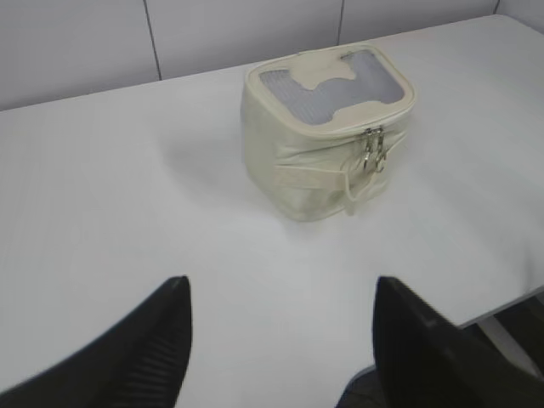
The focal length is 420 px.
The pulls at <368, 151> appears at a camera distance of 0.444 meters.
Between pixel <502, 297> and pixel <454, 345>, the object deeper in the scene is pixel <502, 297>.
The actual distance between the pulls at <368, 151> and pixel <155, 252> is close to 0.259 meters.
The real-world distance between pixel <412, 201> and the bag at <297, 161> is approximately 0.184 meters.
